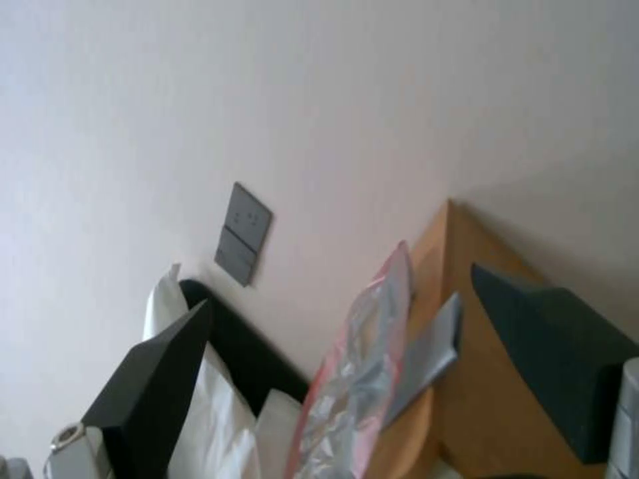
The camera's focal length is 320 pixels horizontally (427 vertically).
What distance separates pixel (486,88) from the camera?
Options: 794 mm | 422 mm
422 mm
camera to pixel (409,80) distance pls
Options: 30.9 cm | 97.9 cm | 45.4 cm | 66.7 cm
45.4 cm
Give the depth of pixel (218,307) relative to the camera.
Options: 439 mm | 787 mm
787 mm
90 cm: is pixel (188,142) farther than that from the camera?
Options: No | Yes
No
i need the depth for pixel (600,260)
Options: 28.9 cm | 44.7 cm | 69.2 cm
44.7 cm
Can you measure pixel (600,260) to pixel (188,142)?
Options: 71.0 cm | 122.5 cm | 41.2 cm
71.0 cm
